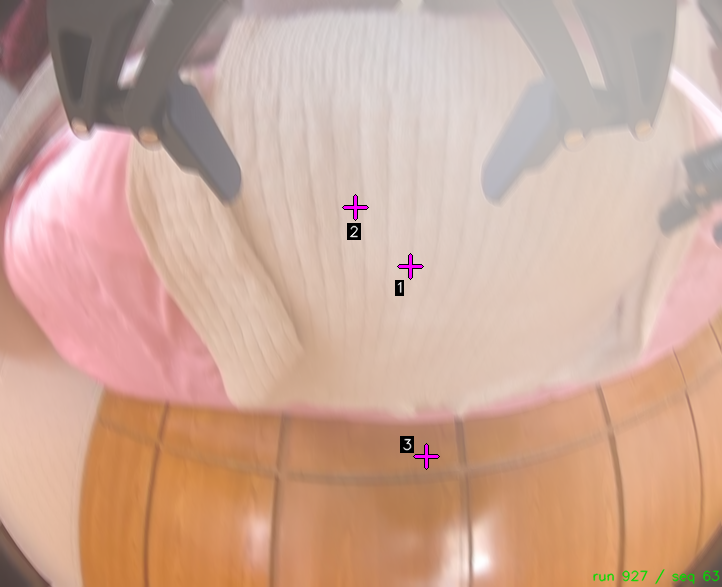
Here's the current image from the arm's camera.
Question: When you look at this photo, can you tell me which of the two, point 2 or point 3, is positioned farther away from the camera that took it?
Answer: point 3

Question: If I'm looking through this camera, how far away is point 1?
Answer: approx. 23.2 centimeters

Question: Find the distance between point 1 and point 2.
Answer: approx. 6.8 centimeters

